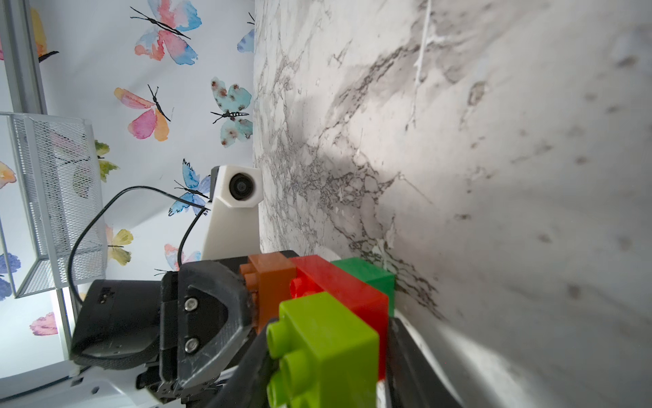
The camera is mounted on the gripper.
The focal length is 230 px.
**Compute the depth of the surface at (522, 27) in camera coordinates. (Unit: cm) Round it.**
Close to 6 cm.

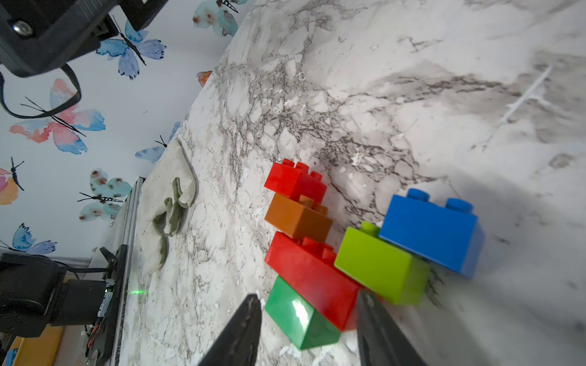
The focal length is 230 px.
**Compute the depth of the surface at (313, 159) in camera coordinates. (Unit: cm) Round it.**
Close to 19 cm.

